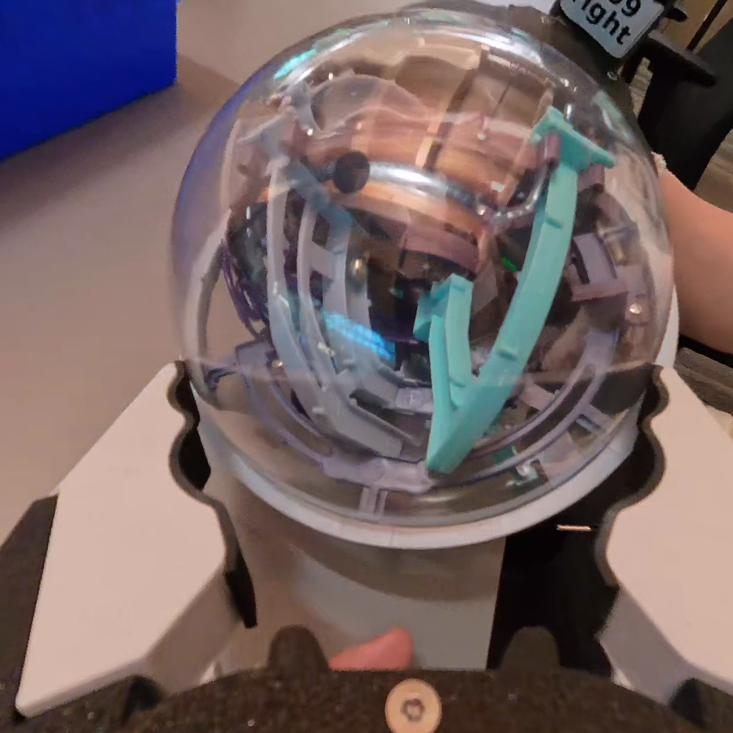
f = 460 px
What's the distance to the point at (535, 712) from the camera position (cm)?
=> 4.5 cm.
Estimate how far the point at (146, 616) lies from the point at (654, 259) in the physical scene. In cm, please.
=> 12.8 cm.
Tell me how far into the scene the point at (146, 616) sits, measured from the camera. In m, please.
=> 0.064 m.
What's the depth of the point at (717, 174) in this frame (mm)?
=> 2829 mm.
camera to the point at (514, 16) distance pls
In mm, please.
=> 208 mm.
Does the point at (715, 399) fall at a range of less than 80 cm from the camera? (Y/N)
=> N.
